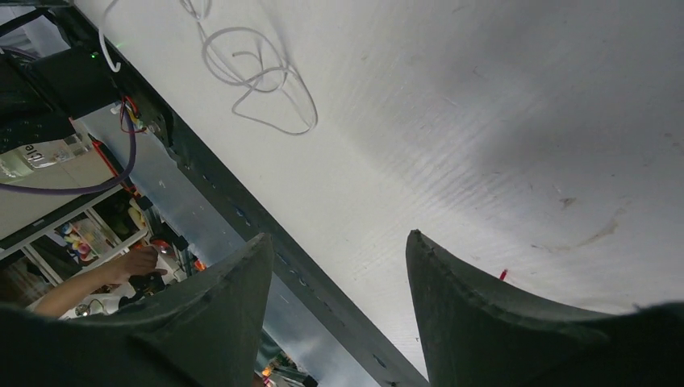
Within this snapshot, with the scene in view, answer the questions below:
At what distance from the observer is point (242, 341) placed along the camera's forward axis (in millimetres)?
101

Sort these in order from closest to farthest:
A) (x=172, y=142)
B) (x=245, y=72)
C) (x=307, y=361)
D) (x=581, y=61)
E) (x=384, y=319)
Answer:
(x=581, y=61) → (x=245, y=72) → (x=384, y=319) → (x=172, y=142) → (x=307, y=361)

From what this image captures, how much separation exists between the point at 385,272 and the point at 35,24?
592 millimetres

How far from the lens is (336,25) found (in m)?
0.149

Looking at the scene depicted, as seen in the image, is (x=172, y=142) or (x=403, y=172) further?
(x=172, y=142)

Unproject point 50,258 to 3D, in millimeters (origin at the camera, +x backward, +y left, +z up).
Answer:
(-2291, 1942, -411)

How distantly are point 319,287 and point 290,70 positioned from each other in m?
0.243

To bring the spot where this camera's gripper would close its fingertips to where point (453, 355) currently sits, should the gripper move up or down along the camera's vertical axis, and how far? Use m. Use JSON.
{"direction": "down", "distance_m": 0.023}

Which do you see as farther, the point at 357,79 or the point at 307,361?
the point at 307,361

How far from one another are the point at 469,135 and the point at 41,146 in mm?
924

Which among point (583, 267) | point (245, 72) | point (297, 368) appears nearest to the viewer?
point (583, 267)

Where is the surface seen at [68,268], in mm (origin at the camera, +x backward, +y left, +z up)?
(-2333, 1858, -489)

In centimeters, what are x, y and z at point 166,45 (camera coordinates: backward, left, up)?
(-26.5, 13.5, 11.6)

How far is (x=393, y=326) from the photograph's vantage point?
0.300m

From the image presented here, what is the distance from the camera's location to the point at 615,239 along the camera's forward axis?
0.124 meters

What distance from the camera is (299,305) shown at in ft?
1.507

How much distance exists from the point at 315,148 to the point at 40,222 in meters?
2.795

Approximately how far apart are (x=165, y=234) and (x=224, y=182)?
0.597 meters

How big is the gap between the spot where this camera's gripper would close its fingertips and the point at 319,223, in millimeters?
125

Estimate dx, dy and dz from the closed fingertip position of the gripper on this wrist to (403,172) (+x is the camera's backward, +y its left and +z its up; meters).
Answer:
(-0.027, -0.032, 0.030)

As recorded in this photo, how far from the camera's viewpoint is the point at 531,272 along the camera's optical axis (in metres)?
0.160

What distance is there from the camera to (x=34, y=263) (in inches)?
87.90

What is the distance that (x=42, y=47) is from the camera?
20.38 inches

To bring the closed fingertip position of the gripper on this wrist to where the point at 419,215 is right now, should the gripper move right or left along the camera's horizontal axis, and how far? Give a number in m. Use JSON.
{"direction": "right", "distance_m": 0.043}

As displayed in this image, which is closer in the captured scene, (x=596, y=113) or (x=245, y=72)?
(x=596, y=113)

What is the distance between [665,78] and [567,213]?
5.5cm

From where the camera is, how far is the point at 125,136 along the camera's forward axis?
0.555 meters
